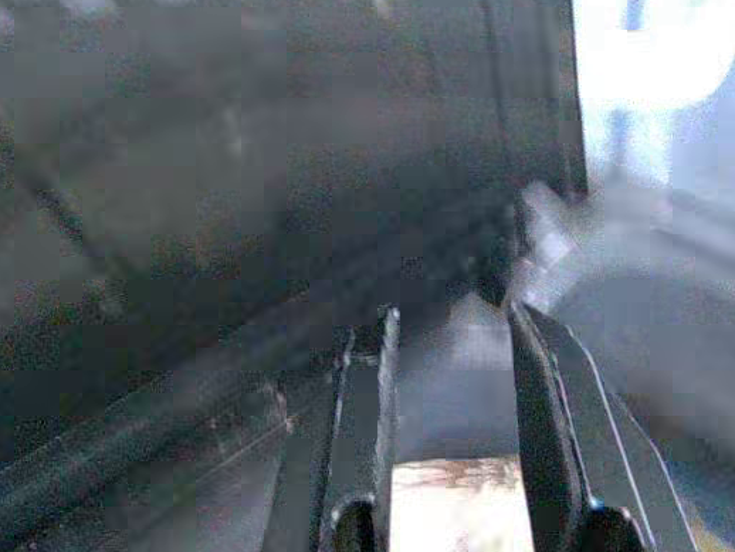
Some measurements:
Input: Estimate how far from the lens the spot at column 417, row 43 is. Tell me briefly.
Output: 0.194 m.
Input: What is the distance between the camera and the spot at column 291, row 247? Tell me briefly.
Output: It's about 0.209 m away.
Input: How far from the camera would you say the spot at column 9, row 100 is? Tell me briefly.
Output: It's 0.146 m away.
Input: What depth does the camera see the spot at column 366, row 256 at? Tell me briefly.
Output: Its depth is about 0.221 m.
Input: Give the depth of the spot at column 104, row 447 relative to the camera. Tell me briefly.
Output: 0.194 m or so.
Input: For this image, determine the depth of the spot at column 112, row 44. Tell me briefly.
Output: It's roughly 0.152 m from the lens.
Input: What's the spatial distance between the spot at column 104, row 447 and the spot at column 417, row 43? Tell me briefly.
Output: Straight line: 0.171 m.
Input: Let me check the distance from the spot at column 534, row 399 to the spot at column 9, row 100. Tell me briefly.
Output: The distance is about 0.145 m.
